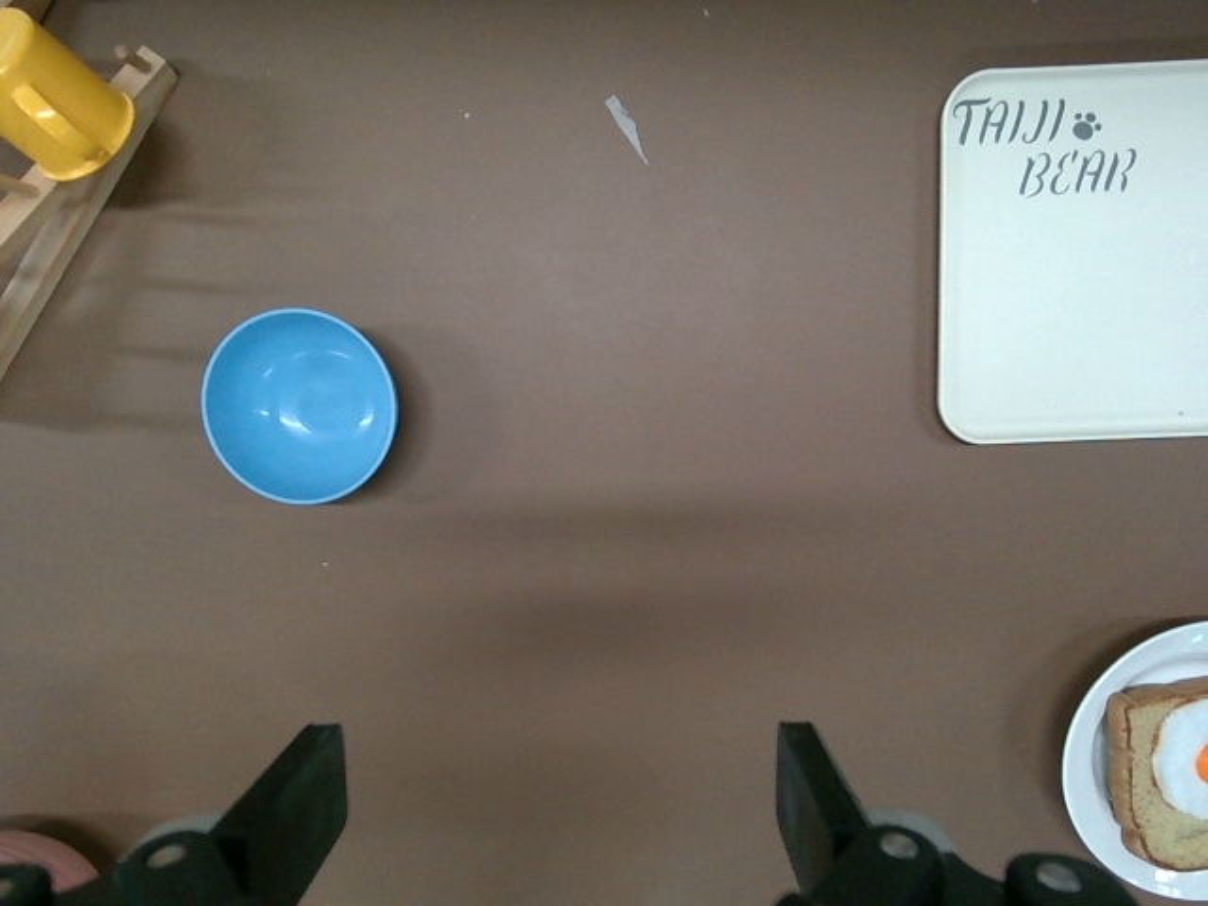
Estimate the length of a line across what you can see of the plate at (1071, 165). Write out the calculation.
True size: about 26.6 cm
Opposite edges: (1073, 67), (1073, 438)
Size in the image = 438 - 67 = 371 px
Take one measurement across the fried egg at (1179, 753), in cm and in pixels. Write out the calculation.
True size: about 7.7 cm
Opposite edges: (1179, 706), (1179, 808)
Size in the image = 808 - 706 = 102 px
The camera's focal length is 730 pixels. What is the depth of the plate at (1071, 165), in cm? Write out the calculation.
Distance from the camera = focal length * true size / size in the image = 730 * 26.6 / 371 = 52.3 cm
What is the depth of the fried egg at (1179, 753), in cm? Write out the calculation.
Distance from the camera = focal length * true size / size in the image = 730 * 7.7 / 102 = 55.1 cm
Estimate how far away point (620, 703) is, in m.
0.58
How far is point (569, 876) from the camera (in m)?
0.59
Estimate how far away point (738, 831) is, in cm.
58.9
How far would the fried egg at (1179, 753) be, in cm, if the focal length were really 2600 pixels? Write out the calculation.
Distance from the camera = focal length * true size / size in the image = 2600 * 7.7 / 102 = 196.3 cm
